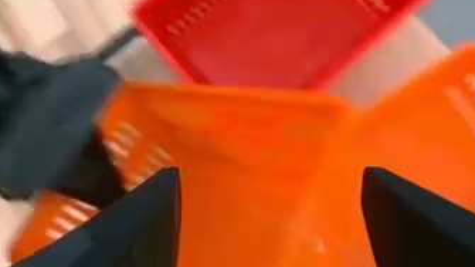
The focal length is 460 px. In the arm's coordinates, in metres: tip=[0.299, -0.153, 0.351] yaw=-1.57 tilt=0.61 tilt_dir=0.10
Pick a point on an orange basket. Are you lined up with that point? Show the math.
Orange basket: pixel (454, 132)
Going straight down, the gripper lands at: (273, 215)
Gap right in the picture ≈ 0.127 m
Gap up in the picture ≈ 0.052 m
Picture right, in the arm's axes = (cos(yaw), sin(yaw)) = (cos(-1.57), sin(-1.57)) = (0.001, -1.000)
Picture up, in the arm's axes = (-sin(yaw), cos(yaw)) = (1.000, 0.001)
Move = gap right × picture right + gap up × picture up = 0.127 × (0.001, -1.000) + 0.052 × (1.000, 0.001) = (0.052, -0.127) m
Goal = tip + move = (0.299, -0.153) + (0.052, -0.127) = (0.351, -0.280) m
Length of the move = √(0.052² + (-0.127)²) = 0.137 m
Lined up (within 0.02 m)? 0.137 ≥ 0.02, so no
